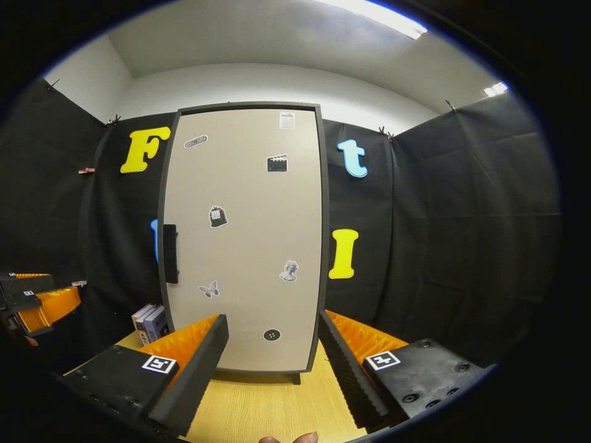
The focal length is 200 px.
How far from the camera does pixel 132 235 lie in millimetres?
652

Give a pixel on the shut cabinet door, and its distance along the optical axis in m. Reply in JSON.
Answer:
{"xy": [241, 240], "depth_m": 0.383}

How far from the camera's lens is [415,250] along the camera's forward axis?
38.83 inches

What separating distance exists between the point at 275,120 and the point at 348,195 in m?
0.798

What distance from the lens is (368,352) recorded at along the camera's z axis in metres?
0.081

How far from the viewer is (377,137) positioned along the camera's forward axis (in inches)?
48.26

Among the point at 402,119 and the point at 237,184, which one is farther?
the point at 402,119

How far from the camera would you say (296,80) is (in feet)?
3.869

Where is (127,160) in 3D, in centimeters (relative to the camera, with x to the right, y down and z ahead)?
(-78.7, -34.9, 63.4)

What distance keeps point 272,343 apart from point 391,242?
1.081m

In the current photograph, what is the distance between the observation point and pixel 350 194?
3.690ft

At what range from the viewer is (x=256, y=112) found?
0.405 m

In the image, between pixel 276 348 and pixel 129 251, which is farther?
pixel 129 251

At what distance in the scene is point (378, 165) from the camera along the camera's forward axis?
119.3 cm

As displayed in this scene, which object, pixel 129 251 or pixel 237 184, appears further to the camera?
pixel 129 251

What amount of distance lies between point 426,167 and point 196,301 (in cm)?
126.0

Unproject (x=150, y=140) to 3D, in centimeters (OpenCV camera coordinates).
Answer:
(-68.0, -46.0, 67.8)

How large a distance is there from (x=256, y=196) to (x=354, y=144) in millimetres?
1009
